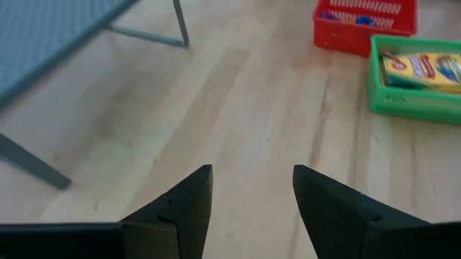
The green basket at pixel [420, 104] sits 0.307 metres from the gripper's fingertips.
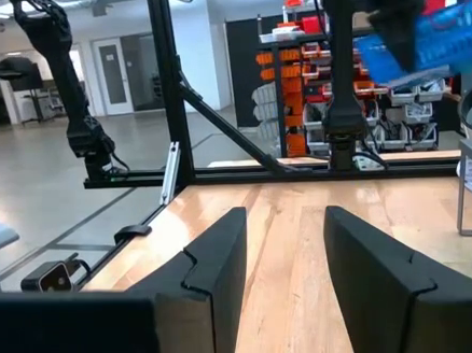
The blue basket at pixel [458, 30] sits 0.372 metres from the gripper's fingertips.
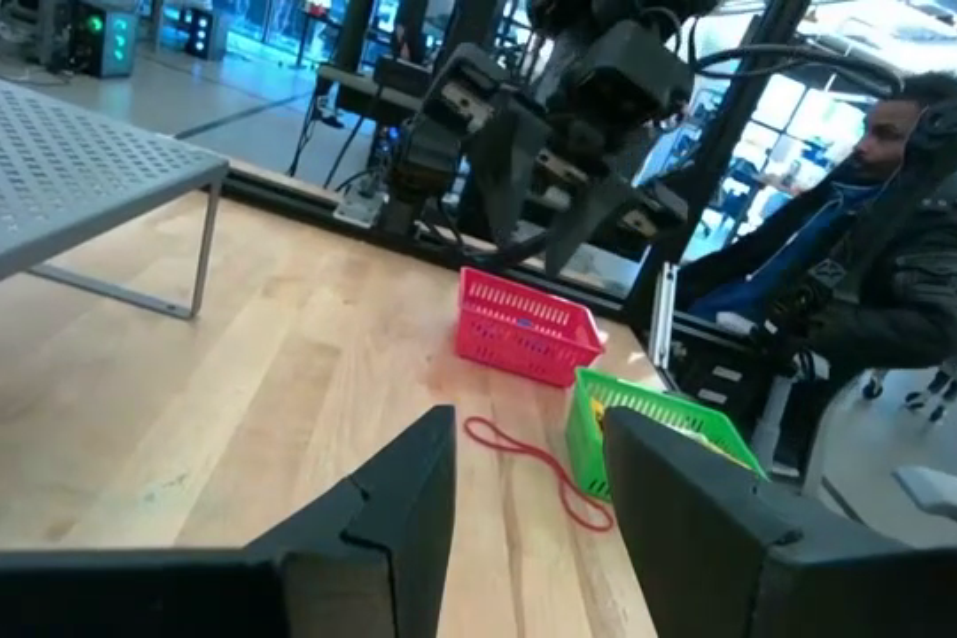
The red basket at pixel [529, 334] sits 0.449 metres from the gripper's fingertips.
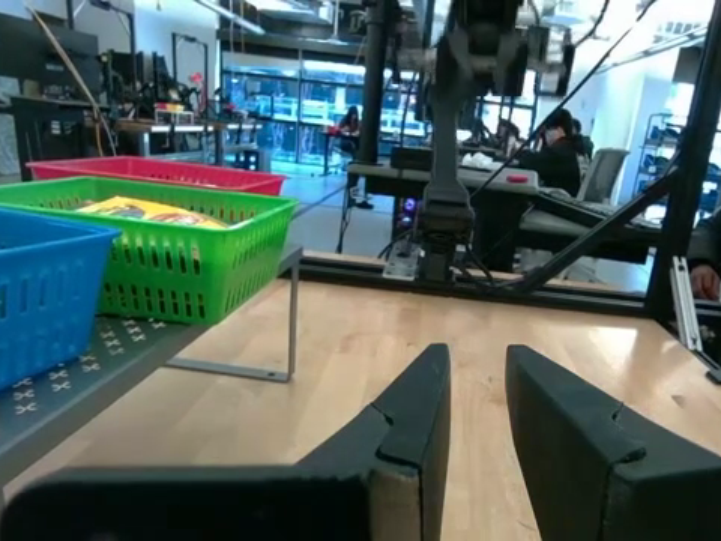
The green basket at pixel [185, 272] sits 0.200 metres from the gripper's fingertips.
